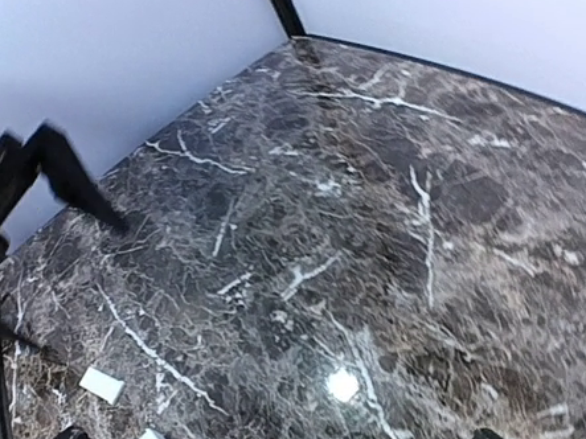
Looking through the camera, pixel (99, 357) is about 44.4 centimeters away.
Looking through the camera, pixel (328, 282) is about 40.2 centimeters away.
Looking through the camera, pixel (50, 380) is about 44.7 centimeters away.
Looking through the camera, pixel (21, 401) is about 43.9 centimeters away.
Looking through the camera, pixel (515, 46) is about 46.9 centimeters away.
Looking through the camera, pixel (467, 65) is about 55.5 centimeters away.
